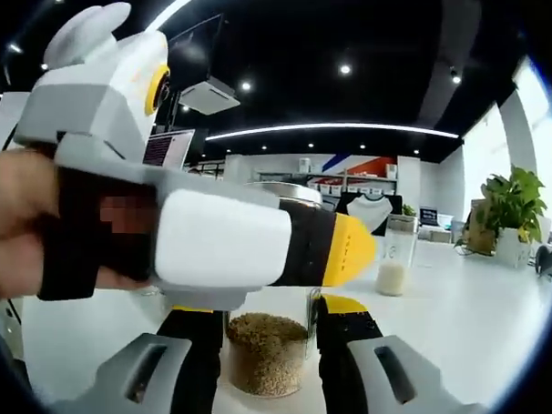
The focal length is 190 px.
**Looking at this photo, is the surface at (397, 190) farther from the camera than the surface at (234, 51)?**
Yes

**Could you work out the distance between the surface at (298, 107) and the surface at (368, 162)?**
2.53 m

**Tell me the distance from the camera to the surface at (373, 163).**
4.72 m

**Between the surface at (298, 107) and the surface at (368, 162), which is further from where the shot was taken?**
The surface at (368, 162)

